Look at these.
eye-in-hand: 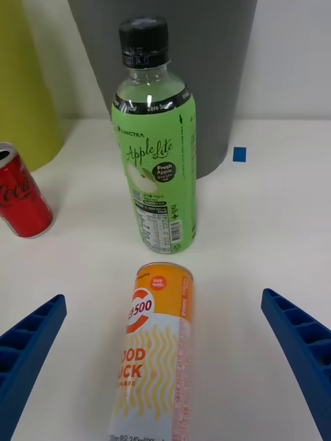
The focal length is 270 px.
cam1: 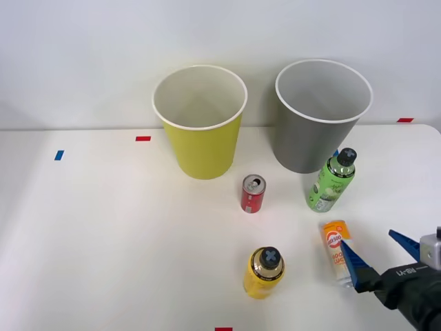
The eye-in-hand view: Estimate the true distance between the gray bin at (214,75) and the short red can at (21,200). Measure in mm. Estimated: 240 mm.
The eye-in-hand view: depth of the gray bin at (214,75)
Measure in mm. It's 268 mm away.
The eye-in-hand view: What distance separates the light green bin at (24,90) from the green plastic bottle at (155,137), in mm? It's about 272 mm.
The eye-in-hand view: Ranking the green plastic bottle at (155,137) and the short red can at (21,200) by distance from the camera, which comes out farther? That's the short red can.
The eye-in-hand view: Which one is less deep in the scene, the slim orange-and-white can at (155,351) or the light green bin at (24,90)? The closer one is the slim orange-and-white can.
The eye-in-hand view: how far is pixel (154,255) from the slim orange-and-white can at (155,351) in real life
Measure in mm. roughly 126 mm
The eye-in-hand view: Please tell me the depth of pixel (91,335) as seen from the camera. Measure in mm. It's roughly 247 mm from the lens.
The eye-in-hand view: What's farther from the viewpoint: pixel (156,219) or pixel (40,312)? Pixel (156,219), it's more distant.
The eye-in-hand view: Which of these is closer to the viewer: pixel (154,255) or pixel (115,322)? pixel (115,322)
